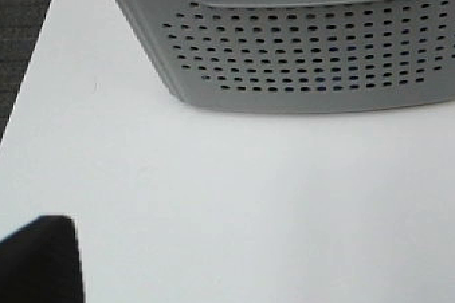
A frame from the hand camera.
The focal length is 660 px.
left/right shift for the grey basket near x=330, y=20: Right 0.005 m
gripper advance needed to reach the grey basket near x=330, y=20: 0.236 m
